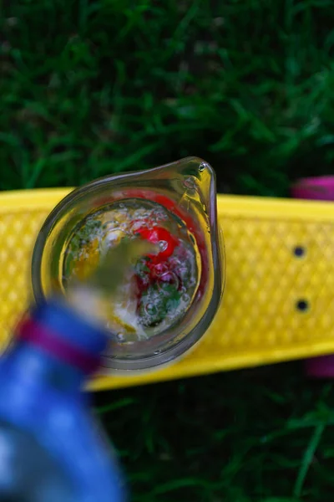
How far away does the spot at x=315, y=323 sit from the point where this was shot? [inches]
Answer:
20.1 inches
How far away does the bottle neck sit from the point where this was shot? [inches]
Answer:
14.1 inches
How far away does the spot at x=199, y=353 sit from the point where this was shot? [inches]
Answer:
19.4 inches
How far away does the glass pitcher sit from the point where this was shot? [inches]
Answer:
17.7 inches
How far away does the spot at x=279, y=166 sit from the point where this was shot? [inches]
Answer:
22.3 inches
